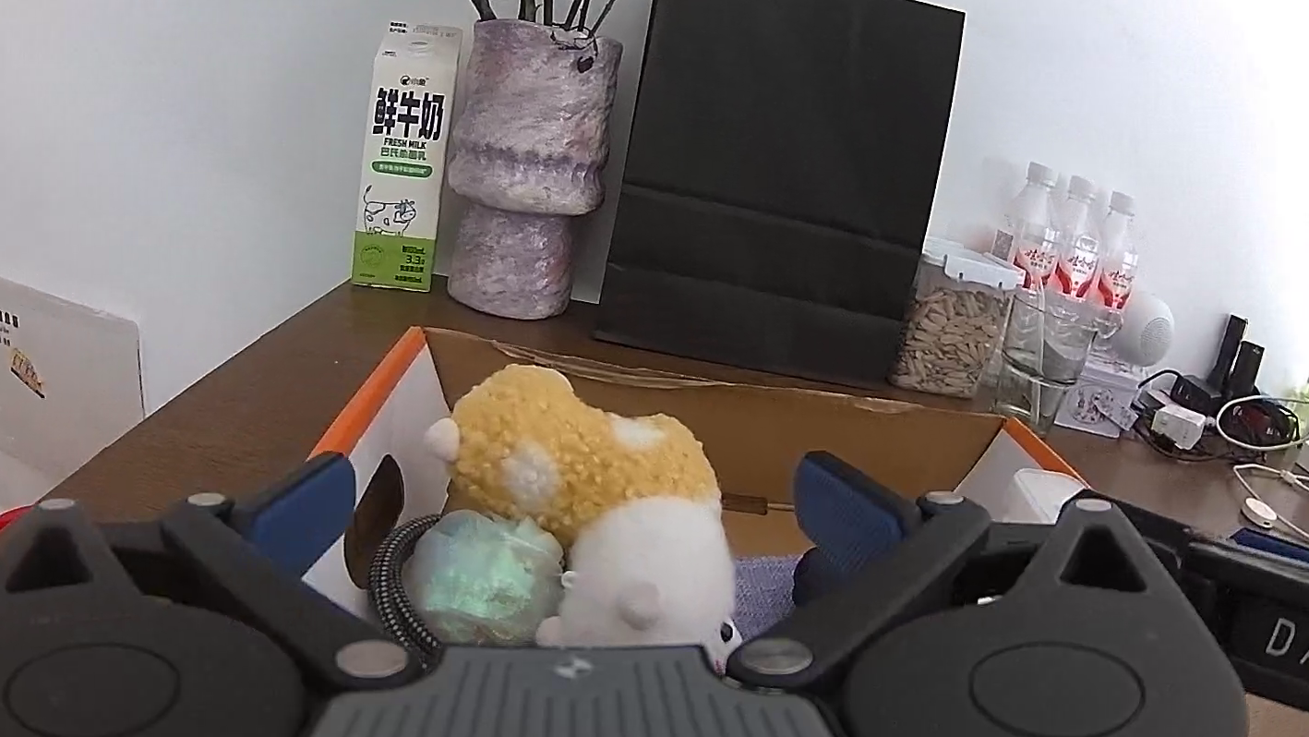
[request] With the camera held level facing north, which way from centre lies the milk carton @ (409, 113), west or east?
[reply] west
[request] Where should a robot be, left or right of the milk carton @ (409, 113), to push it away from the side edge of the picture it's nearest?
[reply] left
